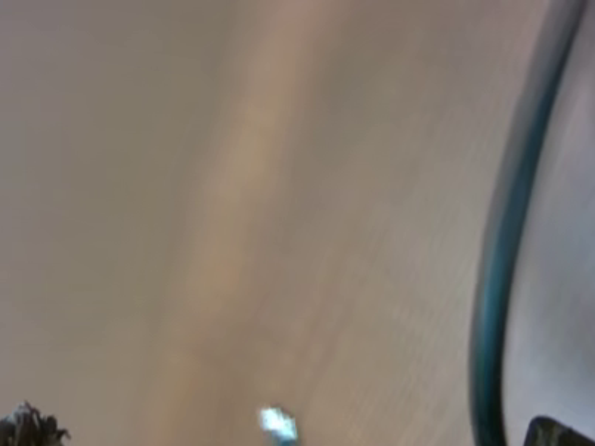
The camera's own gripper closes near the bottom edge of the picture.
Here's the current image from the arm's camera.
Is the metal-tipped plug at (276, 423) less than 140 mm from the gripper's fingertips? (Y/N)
N.
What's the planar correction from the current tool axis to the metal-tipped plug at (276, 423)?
Left: 12 mm, down: 166 mm.
